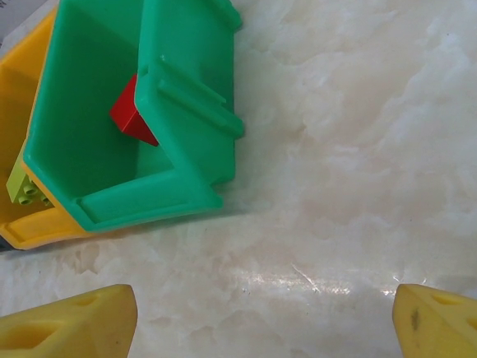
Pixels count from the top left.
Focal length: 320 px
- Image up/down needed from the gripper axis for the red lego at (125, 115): Up.
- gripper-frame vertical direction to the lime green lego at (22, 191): Down.
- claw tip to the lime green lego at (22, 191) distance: 261 mm.
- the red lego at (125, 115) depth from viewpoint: 235 mm.
